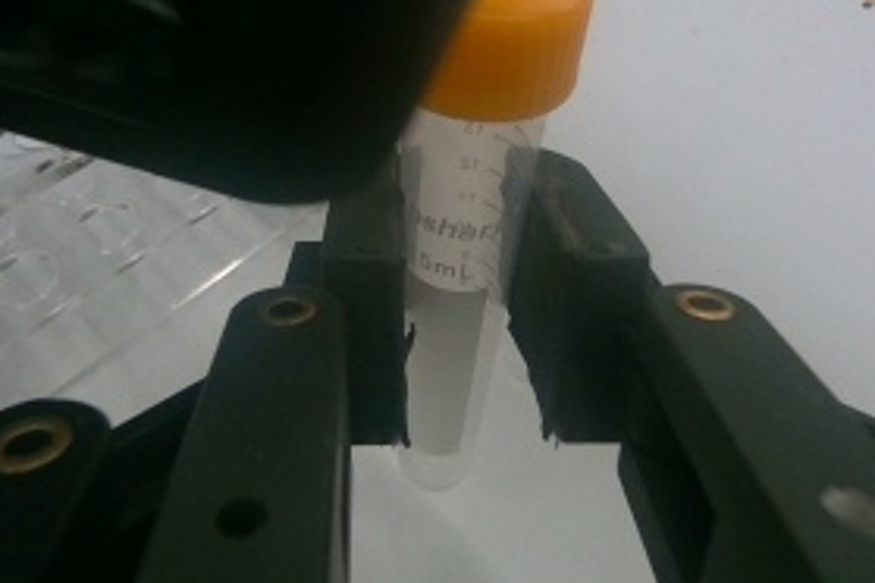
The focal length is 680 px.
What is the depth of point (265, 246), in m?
0.215
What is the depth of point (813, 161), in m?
0.237
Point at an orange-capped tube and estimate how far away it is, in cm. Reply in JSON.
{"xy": [506, 73], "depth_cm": 6.6}
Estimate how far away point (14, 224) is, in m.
0.169
